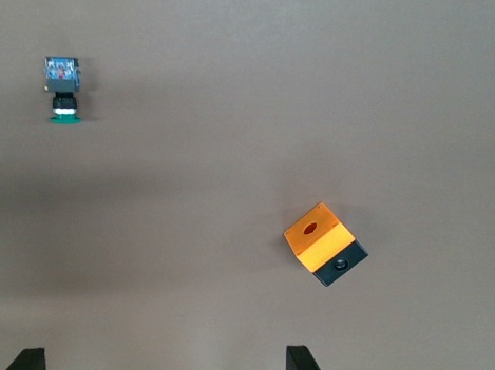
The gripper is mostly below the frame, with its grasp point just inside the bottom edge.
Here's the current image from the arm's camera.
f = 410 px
[request] what's the side-to-side gap from the fingers to the green switch seen at (65, 89)
[reply] Left 14.0 cm
[request] In the wrist camera image, does the gripper need to move up or down to point straight at the green switch seen at (65, 89)?
[reply] Up
[request] In the direction the gripper is pointing, how far off is the orange box seen at (323, 242)?
[reply] 35.6 cm
